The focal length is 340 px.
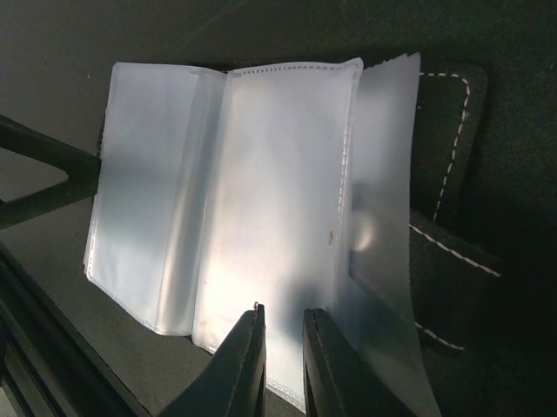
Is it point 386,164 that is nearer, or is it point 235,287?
point 386,164

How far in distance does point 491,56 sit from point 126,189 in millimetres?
127

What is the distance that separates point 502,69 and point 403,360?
7.0 centimetres

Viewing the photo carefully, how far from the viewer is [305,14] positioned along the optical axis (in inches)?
4.12

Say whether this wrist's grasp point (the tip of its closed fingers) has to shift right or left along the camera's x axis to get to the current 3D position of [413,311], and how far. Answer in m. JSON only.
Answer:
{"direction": "right", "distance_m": 0.029}

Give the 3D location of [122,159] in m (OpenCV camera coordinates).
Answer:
(-0.062, -0.020, 0.137)

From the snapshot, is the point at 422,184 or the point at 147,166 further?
the point at 147,166

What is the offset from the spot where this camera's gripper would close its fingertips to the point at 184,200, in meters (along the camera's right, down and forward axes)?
(-0.034, -0.037, 0.024)

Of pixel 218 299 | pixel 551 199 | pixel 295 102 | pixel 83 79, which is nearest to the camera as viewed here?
pixel 551 199

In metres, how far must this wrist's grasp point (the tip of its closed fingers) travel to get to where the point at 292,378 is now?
0.02

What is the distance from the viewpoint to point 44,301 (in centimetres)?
22.6

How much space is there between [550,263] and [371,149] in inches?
1.75

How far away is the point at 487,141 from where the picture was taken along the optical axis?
0.252 ft

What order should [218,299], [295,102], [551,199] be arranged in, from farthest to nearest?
[218,299] → [295,102] → [551,199]

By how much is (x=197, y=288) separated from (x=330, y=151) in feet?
0.23

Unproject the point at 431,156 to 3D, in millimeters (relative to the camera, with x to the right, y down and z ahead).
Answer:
(38, -13, 83)

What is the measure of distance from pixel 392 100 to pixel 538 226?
0.04 meters

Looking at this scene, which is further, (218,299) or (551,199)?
(218,299)

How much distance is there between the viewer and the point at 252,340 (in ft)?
0.25

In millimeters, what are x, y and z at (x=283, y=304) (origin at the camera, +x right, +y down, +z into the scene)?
(2, 28, 99)

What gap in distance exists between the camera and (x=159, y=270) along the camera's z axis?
127 millimetres

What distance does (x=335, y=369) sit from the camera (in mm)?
62

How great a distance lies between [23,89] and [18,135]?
5.26 inches

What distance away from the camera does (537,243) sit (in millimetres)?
72

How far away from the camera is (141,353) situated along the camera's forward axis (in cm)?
15.5

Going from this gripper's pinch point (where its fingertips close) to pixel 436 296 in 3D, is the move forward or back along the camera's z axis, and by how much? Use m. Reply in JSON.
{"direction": "back", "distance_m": 0.021}

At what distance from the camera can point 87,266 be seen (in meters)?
0.15
